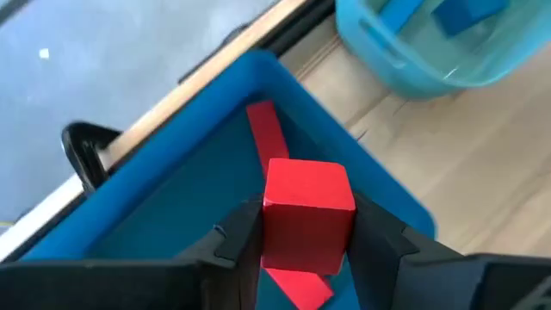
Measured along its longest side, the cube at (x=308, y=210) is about 3.9 cm.
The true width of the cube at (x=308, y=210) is 2.7 cm.
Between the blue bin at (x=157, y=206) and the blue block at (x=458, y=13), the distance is 31.9 cm.
